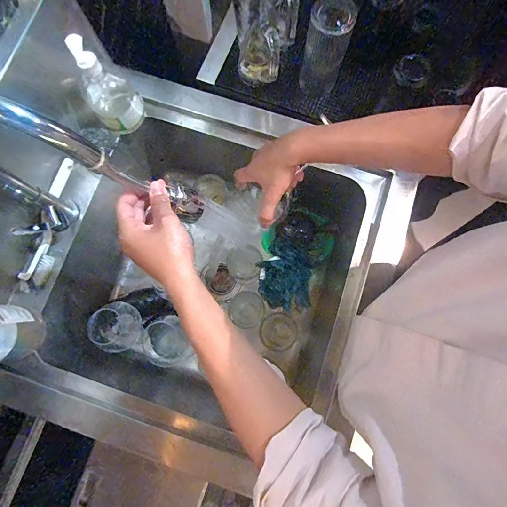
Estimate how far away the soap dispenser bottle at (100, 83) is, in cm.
54.5
